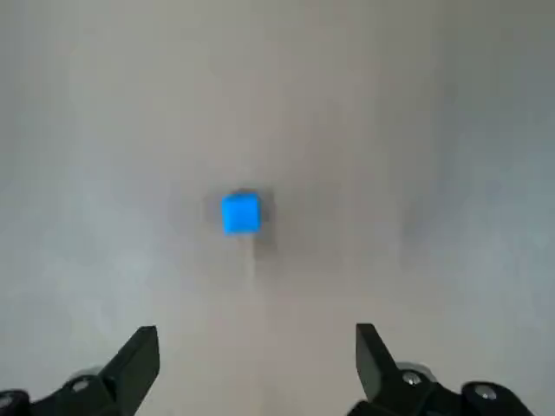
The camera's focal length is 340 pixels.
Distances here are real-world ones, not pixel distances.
Query: Give an estimate of the distance between pixel (74, 313) and pixel (462, 292).
Result: 25.1 centimeters
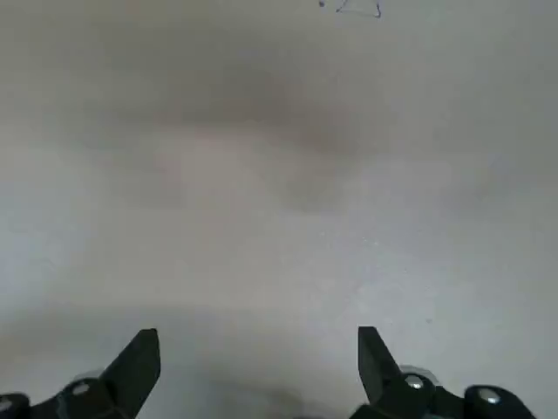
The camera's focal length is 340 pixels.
Query: Give an estimate of the distance between pixel (503, 313) and pixel (290, 250).
Result: 14.2 centimeters
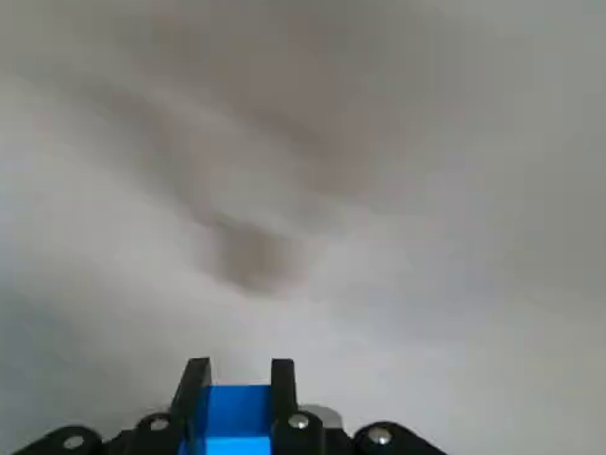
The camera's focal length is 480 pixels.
Query: Give an estimate of the distance between pixel (21, 5) and pixel (506, 252).
Result: 19.7 centimeters
